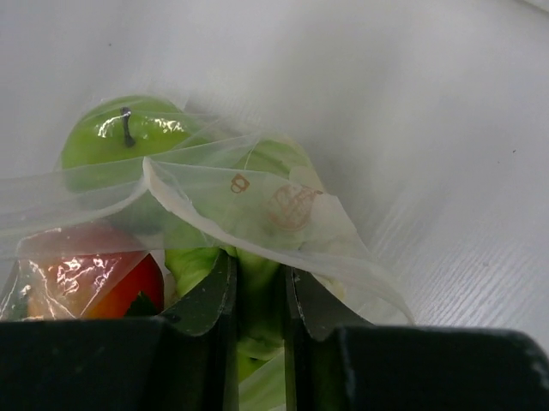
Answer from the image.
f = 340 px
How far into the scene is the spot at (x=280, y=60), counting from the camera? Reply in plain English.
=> Estimated at 21.3 cm.
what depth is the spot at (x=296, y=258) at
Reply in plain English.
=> Around 12.0 cm.
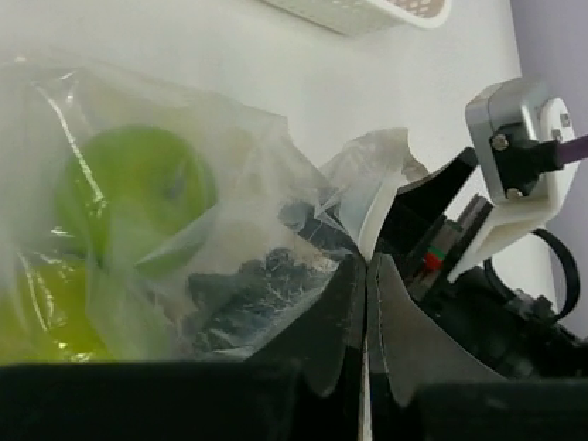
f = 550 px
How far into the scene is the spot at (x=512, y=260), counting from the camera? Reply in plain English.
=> Estimated at 66.7 cm.
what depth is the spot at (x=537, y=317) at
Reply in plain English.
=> Around 23.0 cm.
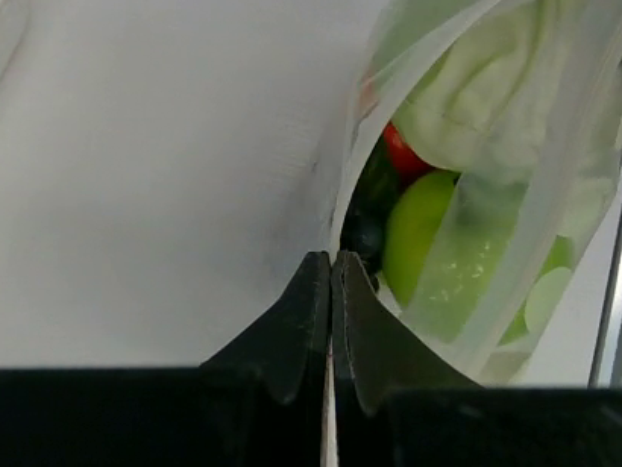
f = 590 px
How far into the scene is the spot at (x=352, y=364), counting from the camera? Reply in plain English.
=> Estimated at 8.1 cm.
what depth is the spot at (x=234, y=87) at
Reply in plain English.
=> Around 39.0 cm.
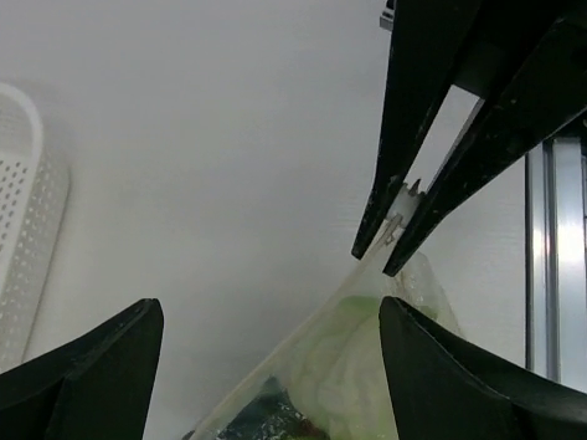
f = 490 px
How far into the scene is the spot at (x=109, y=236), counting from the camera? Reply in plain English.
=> Estimated at 45.4 cm.
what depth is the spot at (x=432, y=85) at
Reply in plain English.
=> Around 14.4 cm.
